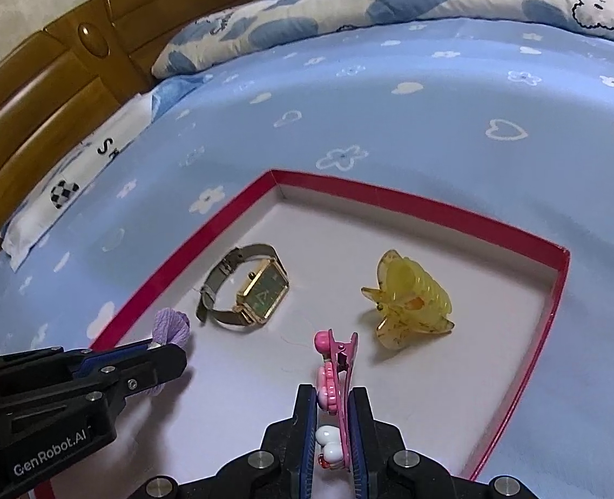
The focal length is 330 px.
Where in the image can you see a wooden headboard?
(50, 74)

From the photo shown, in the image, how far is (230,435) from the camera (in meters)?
0.140

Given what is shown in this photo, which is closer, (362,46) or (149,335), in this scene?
(149,335)

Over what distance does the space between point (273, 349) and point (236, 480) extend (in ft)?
0.360

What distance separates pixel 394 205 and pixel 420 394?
0.108m

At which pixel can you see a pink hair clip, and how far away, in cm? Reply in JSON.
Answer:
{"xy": [337, 371], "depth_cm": 12.3}

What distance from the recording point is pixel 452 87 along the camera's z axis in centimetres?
31.3

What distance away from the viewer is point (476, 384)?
0.118m

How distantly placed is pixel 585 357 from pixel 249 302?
17.2cm

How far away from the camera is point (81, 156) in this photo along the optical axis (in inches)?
26.83

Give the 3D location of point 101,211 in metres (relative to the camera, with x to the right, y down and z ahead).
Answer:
(-0.327, -0.074, 0.459)

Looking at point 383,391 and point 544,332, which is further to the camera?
point 383,391

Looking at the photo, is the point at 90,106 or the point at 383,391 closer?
the point at 383,391

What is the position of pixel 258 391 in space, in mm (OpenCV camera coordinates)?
(-25, 70, 153)

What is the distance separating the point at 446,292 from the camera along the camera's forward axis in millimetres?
145

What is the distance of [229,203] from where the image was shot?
238 mm

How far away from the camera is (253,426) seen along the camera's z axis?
0.459 ft

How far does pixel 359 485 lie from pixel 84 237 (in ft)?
1.663

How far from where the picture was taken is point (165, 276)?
21.5cm
